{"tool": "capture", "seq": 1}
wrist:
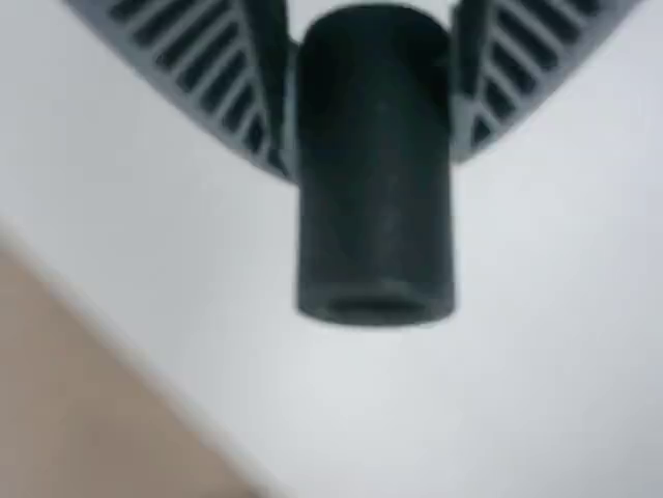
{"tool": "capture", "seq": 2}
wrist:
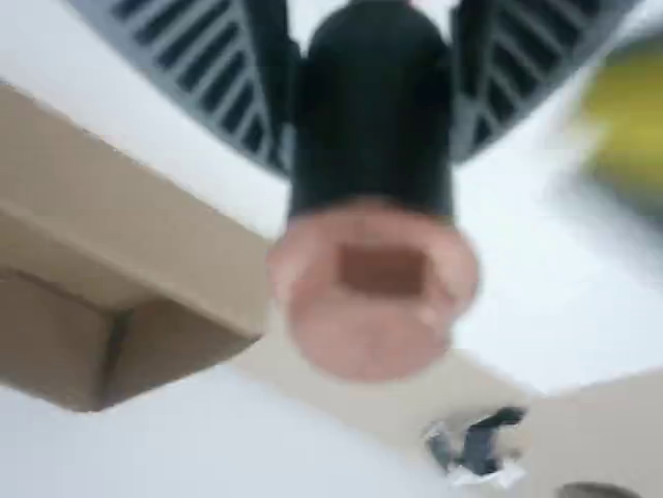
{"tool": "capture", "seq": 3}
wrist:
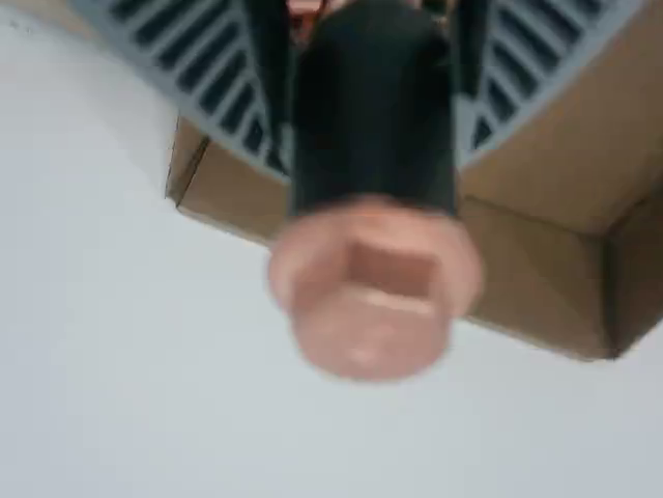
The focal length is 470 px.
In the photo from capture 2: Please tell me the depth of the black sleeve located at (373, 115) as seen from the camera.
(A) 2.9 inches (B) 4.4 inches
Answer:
B
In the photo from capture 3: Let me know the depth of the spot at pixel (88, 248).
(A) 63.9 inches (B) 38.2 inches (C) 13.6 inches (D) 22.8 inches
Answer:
C
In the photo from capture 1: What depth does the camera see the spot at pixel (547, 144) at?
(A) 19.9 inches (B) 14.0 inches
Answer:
B
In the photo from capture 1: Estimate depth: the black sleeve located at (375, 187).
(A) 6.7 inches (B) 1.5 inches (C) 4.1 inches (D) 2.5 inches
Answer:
C
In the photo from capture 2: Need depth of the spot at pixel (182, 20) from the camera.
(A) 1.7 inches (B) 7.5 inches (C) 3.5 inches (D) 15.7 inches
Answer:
C
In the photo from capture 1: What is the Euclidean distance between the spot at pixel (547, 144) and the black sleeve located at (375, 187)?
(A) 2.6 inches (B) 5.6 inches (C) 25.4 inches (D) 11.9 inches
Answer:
D
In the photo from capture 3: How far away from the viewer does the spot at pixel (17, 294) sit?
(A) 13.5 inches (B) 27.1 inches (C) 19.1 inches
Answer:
A
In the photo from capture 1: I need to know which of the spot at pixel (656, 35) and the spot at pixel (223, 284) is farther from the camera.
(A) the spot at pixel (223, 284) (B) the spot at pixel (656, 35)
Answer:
B
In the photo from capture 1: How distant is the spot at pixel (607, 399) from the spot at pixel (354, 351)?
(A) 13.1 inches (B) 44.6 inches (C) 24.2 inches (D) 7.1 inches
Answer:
D
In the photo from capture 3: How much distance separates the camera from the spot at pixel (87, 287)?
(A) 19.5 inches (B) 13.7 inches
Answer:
B
